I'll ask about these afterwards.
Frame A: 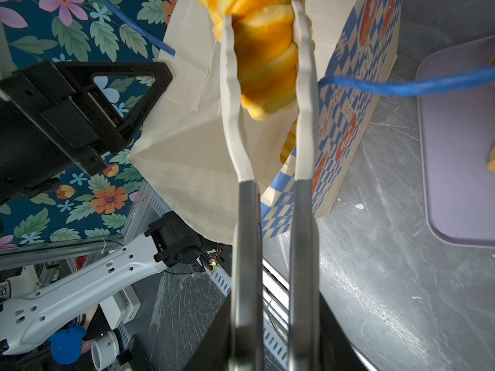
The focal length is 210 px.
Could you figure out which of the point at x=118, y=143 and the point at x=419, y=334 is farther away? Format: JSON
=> {"estimate": "point at x=419, y=334"}
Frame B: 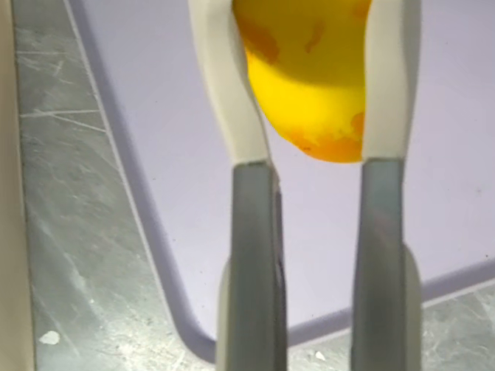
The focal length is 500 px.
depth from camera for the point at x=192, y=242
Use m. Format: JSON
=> {"estimate_m": 0.31}
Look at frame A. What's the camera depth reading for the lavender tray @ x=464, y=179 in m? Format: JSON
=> {"estimate_m": 0.26}
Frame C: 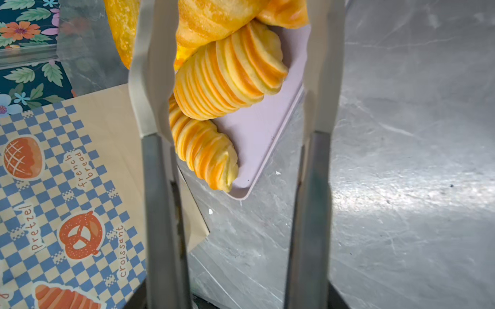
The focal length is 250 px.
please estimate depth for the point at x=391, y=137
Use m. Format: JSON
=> {"estimate_m": 0.18}
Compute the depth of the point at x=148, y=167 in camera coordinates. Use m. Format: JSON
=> {"estimate_m": 0.07}
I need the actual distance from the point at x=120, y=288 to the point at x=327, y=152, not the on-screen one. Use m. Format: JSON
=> {"estimate_m": 0.36}
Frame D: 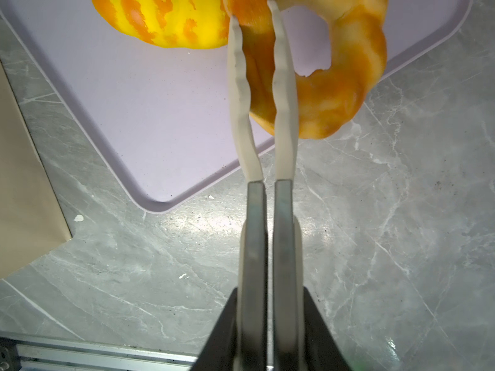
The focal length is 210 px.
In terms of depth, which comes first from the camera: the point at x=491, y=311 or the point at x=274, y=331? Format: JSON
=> {"estimate": "point at x=274, y=331"}
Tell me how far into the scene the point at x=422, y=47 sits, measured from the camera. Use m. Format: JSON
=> {"estimate_m": 0.17}
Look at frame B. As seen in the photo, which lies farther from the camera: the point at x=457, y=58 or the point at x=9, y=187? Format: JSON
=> {"estimate": "point at x=9, y=187"}
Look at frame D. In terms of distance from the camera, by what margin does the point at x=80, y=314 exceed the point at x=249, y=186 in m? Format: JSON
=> {"estimate_m": 0.24}
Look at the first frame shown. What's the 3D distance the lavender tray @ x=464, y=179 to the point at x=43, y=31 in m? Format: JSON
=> {"estimate_m": 0.73}
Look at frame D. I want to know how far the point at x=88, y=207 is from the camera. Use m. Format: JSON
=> {"estimate_m": 0.28}
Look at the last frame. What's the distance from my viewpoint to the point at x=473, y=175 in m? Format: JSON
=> {"estimate_m": 0.20}
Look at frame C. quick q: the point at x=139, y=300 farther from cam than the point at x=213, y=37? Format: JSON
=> {"estimate": false}
